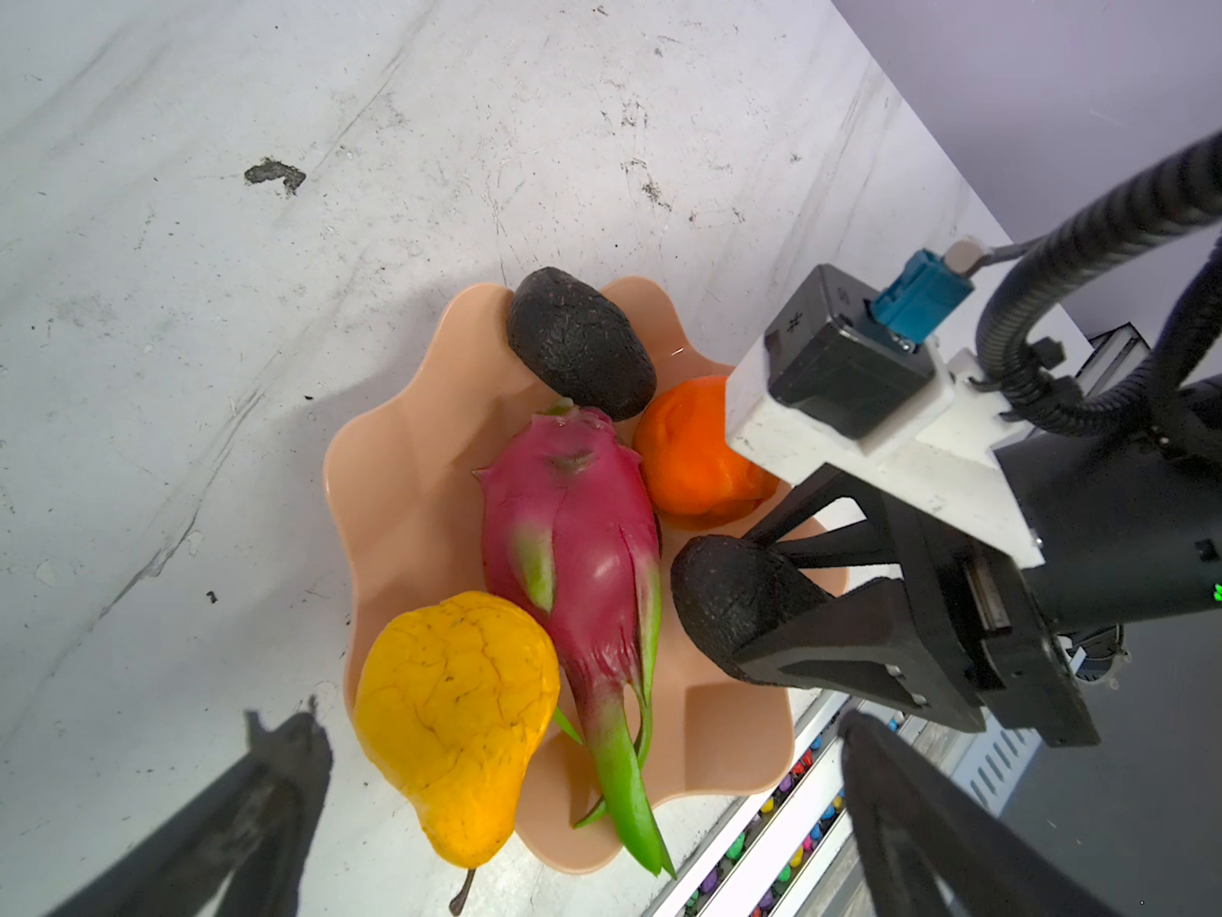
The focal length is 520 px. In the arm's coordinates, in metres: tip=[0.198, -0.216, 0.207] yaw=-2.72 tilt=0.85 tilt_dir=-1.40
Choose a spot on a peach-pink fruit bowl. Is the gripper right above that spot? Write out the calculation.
Peach-pink fruit bowl: at (415, 507)
Going straight down, the gripper lands at: (516, 709)
Offset right in the image ≈ -0.041 m
Offset up in the image ≈ 0.080 m
Image right, in the arm's axes = (cos(yaw), sin(yaw)) = (cos(-2.72), sin(-2.72)) = (-0.912, -0.409)
Image up, in the arm's axes = (-sin(yaw), cos(yaw)) = (0.409, -0.912)
Move = offset right × image right + offset up × image up = -0.041 × (-0.912, -0.409) + 0.080 × (0.409, -0.912) = (0.070, -0.056) m
Target = tip + move = (0.198, -0.216) + (0.070, -0.056) = (0.268, -0.272) m
Distance to move = √(0.070² + (-0.056)²) = 0.090 m
Lined up (within 0.02 m)? 0.090 ≥ 0.02, so no
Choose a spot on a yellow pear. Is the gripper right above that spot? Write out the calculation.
Yellow pear: at (454, 705)
Going straight down, the gripper lands at: (516, 709)
Offset right in the image ≈ -0.020 m
Offset up in the image ≈ 0.002 m
Image right, in the arm's axes = (cos(yaw), sin(yaw)) = (cos(-2.72), sin(-2.72)) = (-0.912, -0.409)
Image up, in the arm's axes = (-sin(yaw), cos(yaw)) = (0.409, -0.912)
Move = offset right × image right + offset up × image up = -0.020 × (-0.912, -0.409) + 0.002 × (0.409, -0.912) = (0.019, 0.006) m
Target = tip + move = (0.198, -0.216) + (0.019, 0.006) = (0.217, -0.210) m
Distance to move = √(0.019² + 0.006²) = 0.01992 m
Lined up (within 0.02 m)? 0.01992 < 0.02, so yes
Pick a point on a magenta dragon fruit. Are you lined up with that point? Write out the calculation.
Magenta dragon fruit: at (575, 539)
Going straight down, the gripper lands at: (516, 709)
Offset right in the image ≈ 0.024 m
Offset up in the image ≈ 0.057 m
Image right, in the arm's axes = (cos(yaw), sin(yaw)) = (cos(-2.72), sin(-2.72)) = (-0.912, -0.409)
Image up, in the arm's axes = (-sin(yaw), cos(yaw)) = (0.409, -0.912)
Move = offset right × image right + offset up × image up = 0.024 × (-0.912, -0.409) + 0.057 × (0.409, -0.912) = (0.001, -0.062) m
Target = tip + move = (0.198, -0.216) + (0.001, -0.062) = (0.199, -0.278) m
Distance to move = √(0.001² + (-0.062)²) = 0.062 m
Lined up (within 0.02 m)? 0.062 ≥ 0.02, so no
